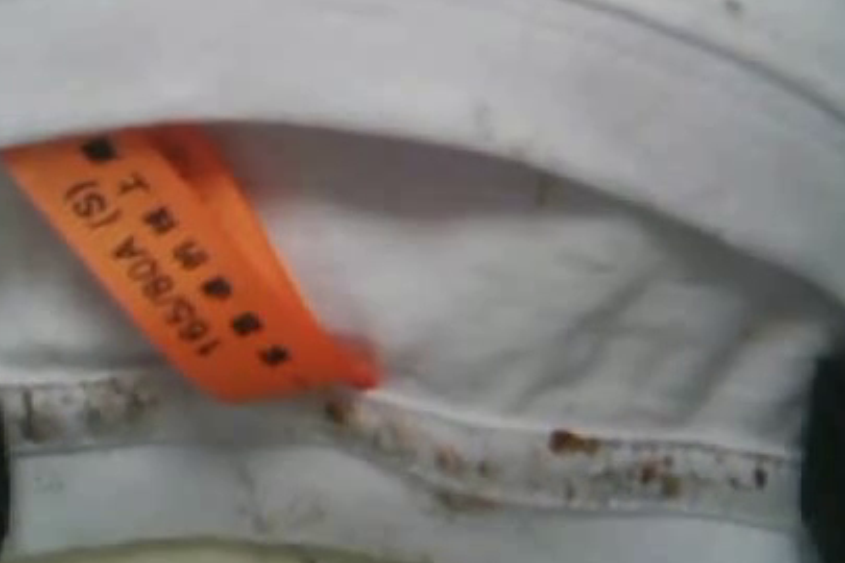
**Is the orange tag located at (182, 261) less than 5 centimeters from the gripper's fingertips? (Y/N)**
Y

